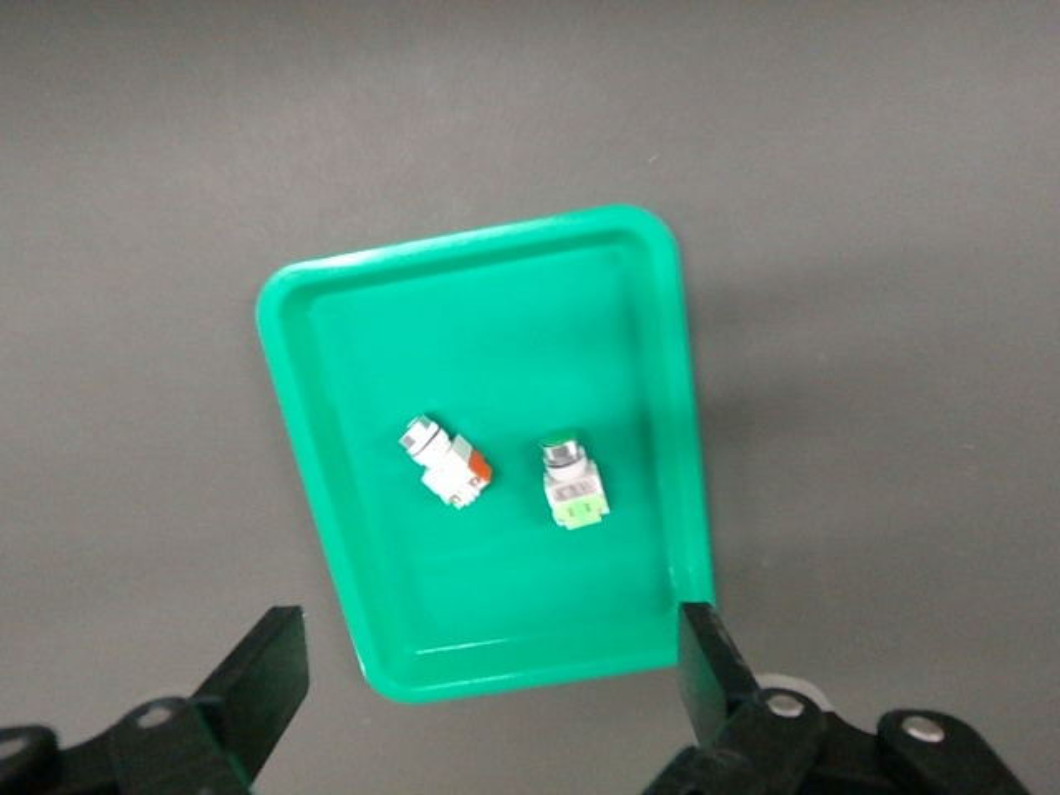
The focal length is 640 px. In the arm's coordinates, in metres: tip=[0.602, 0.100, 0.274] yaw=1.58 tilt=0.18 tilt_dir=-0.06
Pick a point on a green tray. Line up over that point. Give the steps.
Green tray: at (517, 332)
Spot straight below the gripper: (524, 385)
Error right in the image ≈ -0.004 m
Error up in the image ≈ 0.037 m
Image right, in the arm's axes = (cos(yaw), sin(yaw)) = (cos(1.58), sin(1.58)) = (-0.009, 1.000)
Image up, in the arm's axes = (-sin(yaw), cos(yaw)) = (-1.000, -0.009)
Move = error right · image right + error up · image up = -0.004 · (-0.009, 1.000) + 0.037 · (-1.000, -0.009) = (-0.037, -0.004) m
New position = tip + move = (0.602, 0.100) + (-0.037, -0.004) = (0.565, 0.096) m
Distance to move = √((-0.037)² + (-0.004)²) = 0.037 m
Lined up before the move (within 0.02 m)? 0.037 ≥ 0.02, so no
